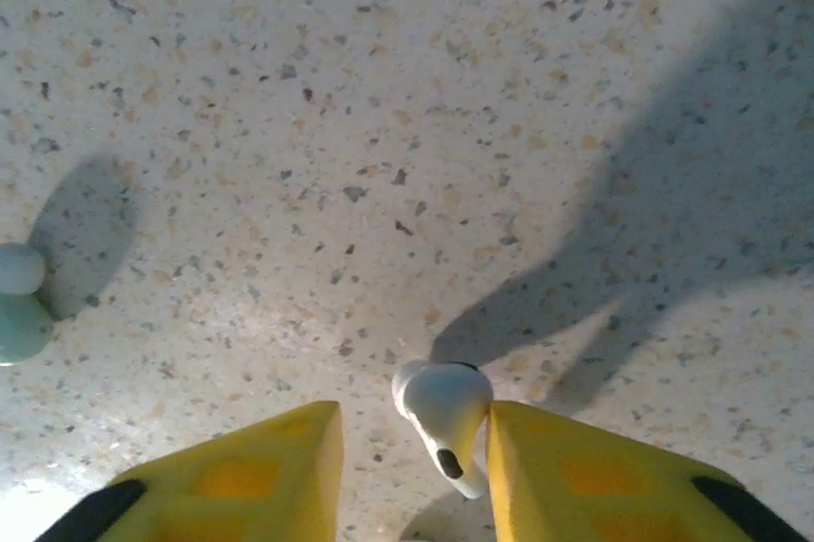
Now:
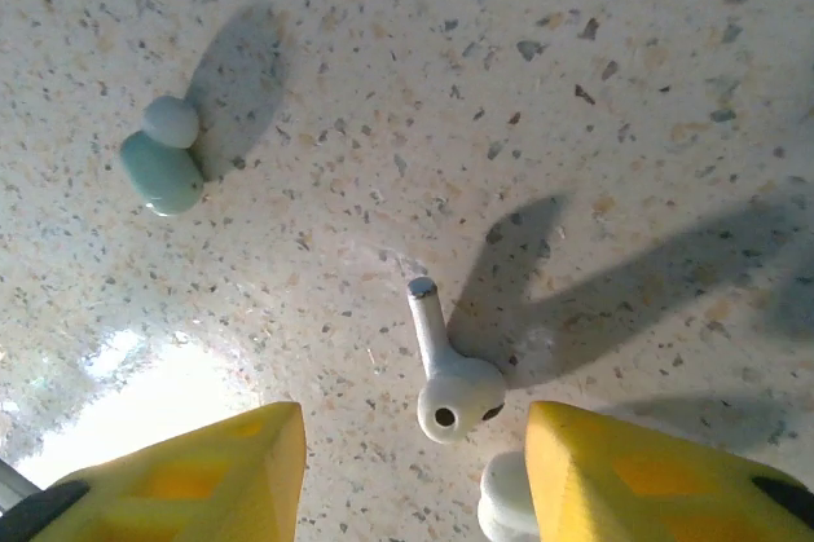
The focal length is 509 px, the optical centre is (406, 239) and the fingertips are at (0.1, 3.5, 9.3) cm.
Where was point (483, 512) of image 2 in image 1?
out of view
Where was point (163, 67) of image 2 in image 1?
[1, 213]
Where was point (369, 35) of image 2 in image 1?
[213, 183]
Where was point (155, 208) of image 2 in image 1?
out of view
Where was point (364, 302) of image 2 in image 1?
[233, 422]
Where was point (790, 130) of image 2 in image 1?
[556, 248]
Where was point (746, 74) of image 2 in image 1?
[519, 209]
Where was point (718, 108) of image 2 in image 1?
[505, 234]
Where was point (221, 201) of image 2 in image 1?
[75, 339]
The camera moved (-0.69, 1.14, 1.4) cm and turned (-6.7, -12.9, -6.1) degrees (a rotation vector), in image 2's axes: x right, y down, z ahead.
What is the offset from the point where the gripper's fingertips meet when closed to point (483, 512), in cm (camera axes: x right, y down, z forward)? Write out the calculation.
Same point in image 1: out of view, so can't triangulate
Depth by eye: about 11.4 cm
Right of the camera = (x - centre x) * depth / focal length = (483 - 406) * 11.4 / 509 = 1.7 cm
Down from the camera = (y - centre y) * depth / focal length = (512 - 239) * 11.4 / 509 = 6.1 cm
Offset = (right, down, depth) - fingertips = (1.7, 6.1, 11.4) - (0.1, 3.5, 9.3) = (1.6, 2.6, 2.1) cm
Would the fingertips close on that exact spot? no
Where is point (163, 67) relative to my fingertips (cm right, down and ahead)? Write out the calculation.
Same point in image 1: (1, 213)
Lens distortion: small
With the camera's turn undone = (1, 213) rotated by (6.7, 12.9, 6.1) degrees = (164, 128)
Parallax in y = 128 - 67 = 61 px
Pixels from centre = 128 - 239 = -111 px
Depth = (focal length * move down - pixels from centre * move ahead) / parallax = (509 * 1.14 - (-111) * 1.4) / 61 = (580.26 - (-155.4)) / 61 = 735.66 / 61 = 12.1 cm
Right of the camera = (x - centre x) * depth / focal length = (163 - 406) * 12.1 / 509 = -5.8 cm
Down from the camera = (y - centre y) * depth / focal length = (67 - 239) * 12.1 / 509 = -4.1 cm
Offset = (right, down, depth) - fingertips = (-5.8, -4.1, 12.1) - (0.1, 3.5, 9.3) = (-5.9, -7.6, 2.8) cm
Would the fingertips close on that exact spot? no
